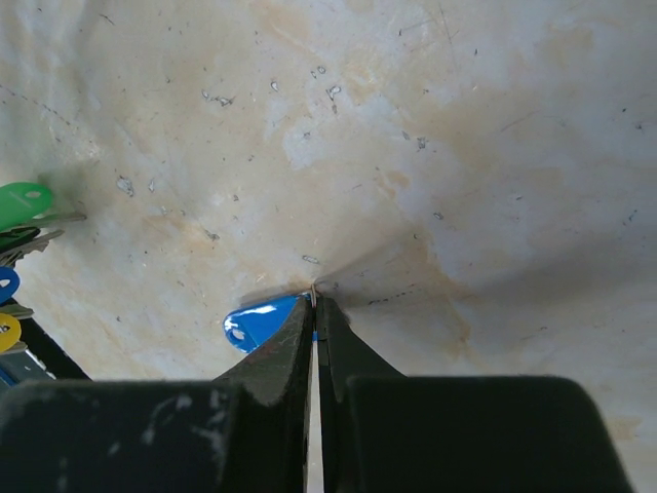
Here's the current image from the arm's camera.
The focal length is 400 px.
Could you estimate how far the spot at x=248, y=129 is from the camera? About 13.0 centimeters
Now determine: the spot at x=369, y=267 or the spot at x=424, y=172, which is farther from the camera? The spot at x=369, y=267
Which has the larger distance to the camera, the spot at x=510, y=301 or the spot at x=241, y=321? The spot at x=241, y=321
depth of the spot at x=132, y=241 About 18.1 centimeters
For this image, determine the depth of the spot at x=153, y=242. About 17.6 centimeters
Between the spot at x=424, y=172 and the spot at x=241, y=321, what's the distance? About 10.1 centimeters
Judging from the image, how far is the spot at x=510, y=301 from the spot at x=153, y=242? About 14.5 centimeters
